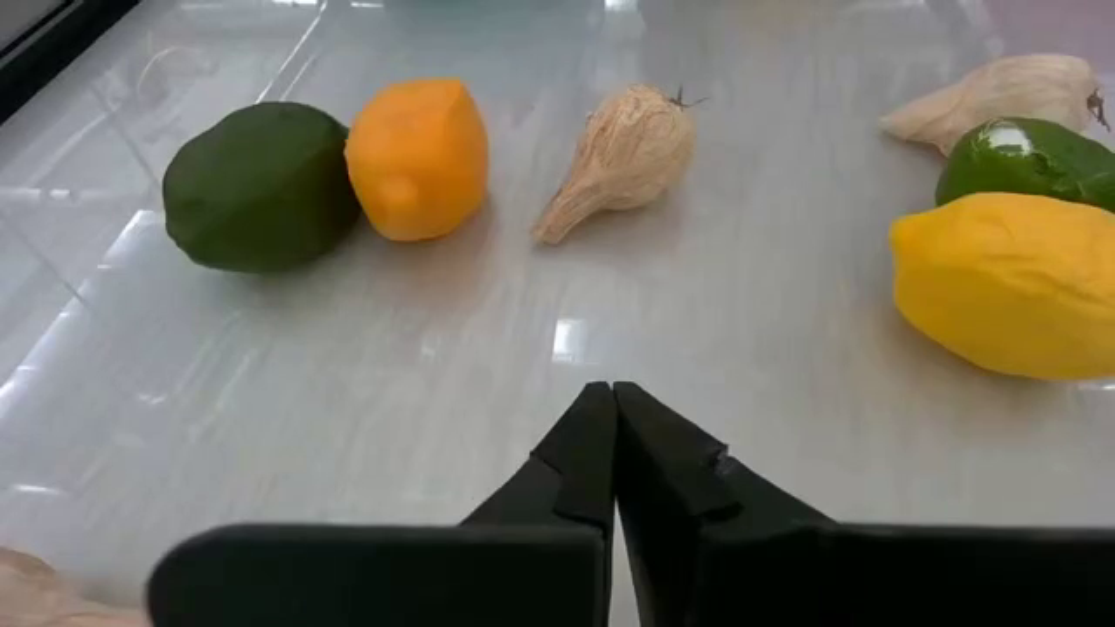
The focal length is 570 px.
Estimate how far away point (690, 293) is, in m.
0.206
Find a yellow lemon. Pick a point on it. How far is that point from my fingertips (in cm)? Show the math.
Where the fingertips would meet: pixel (614, 417), depth ≈ 11.0 cm
Yellow lemon: pixel (1004, 255), depth ≈ 15.3 cm
Ahead = object depth - fingertip depth = 15.3 - 11.0 = 4.3 cm
Right of the fingertips ≈ 11.1 cm
Down from the fingertips ≈ -3.7 cm
Total distance = sqrt(ahead^2 + right^2 + down^2) = sqrt(4.3^2 + 11.1^2 + (-3.7)^2) = 12.5 cm
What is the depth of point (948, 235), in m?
0.161
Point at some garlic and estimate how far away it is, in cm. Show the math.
Position in the image: (633, 155)
Edges: (577, 150), (663, 192)
Size in pixels = sqrt((663 - 577)^2 + (192 - 150)^2) = 96 px
True size ≈ 3.7 cm
Depth = focal length * true size / size in pixels = 570 * 3.7 / 96 = 22.0 cm
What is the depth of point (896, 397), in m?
0.177
